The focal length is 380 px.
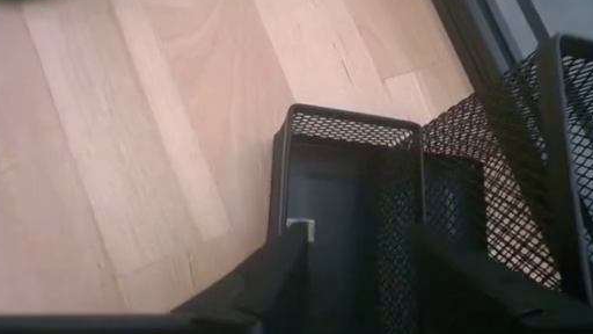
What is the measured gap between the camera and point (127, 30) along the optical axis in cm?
16.4

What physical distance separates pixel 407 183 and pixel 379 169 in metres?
0.02

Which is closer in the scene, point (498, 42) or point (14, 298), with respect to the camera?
point (14, 298)

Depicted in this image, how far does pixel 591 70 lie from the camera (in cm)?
9.5

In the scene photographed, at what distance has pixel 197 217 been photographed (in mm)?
151

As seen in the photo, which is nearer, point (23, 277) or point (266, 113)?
point (23, 277)

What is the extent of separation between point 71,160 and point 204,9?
0.09m

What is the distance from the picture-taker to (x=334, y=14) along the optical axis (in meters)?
0.19

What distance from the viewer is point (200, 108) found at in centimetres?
16.3

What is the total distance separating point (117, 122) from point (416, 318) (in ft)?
0.45

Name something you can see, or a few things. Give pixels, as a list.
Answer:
- mesh organizer (434,195)

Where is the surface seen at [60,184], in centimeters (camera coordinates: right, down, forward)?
(-8.7, 0.7, 14.3)

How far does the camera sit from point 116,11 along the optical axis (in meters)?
0.17

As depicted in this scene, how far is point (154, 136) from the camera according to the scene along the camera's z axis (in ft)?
0.51

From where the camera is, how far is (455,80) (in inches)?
7.79

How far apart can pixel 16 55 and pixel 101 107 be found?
3.6 centimetres

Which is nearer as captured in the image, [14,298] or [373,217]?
[14,298]

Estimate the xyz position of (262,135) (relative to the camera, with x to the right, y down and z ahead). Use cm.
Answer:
(-1.5, -1.4, 16.6)
